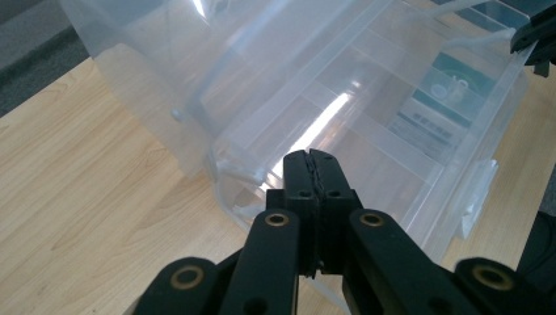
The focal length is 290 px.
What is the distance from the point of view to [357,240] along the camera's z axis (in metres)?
0.068

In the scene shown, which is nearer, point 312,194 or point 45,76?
point 312,194

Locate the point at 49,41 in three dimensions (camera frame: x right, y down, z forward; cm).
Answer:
(-95.5, -48.5, 117.8)

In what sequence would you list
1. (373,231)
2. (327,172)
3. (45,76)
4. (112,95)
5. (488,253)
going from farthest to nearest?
1. (45,76)
2. (112,95)
3. (488,253)
4. (327,172)
5. (373,231)

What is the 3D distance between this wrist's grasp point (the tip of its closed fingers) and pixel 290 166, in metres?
0.009

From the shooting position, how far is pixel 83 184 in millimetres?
331

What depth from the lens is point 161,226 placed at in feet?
1.042

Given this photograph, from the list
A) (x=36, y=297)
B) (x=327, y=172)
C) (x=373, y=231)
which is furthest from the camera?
(x=36, y=297)

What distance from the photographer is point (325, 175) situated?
9.4 cm

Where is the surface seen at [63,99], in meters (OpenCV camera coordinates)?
(-0.286, -0.078, 0.376)

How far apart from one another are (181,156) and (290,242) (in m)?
0.303

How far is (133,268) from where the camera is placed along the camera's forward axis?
0.298 m

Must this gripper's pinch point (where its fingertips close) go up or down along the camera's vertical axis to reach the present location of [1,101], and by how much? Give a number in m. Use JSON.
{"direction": "up", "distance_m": 0.219}

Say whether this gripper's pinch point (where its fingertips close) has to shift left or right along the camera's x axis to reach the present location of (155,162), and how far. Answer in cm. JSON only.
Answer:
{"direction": "left", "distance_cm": 15.9}

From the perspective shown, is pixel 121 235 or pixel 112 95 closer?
pixel 121 235

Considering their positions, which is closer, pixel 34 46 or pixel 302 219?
pixel 302 219

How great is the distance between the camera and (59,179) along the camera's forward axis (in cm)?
33.2

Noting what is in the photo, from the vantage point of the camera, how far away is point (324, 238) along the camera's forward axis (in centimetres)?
8.3

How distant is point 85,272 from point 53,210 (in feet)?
0.272

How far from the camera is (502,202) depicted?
1.141 feet

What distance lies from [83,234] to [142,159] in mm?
102

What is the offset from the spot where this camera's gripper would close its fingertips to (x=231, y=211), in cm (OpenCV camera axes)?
(-6.1, 5.2, 19.7)

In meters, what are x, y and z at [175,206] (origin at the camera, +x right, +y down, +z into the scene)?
(-0.119, 0.056, 0.327)

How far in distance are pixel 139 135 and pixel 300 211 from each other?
335mm

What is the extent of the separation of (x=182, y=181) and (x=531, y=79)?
0.528 meters

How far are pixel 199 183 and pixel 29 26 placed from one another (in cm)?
141.5

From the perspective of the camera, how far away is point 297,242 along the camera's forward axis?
6.6 cm
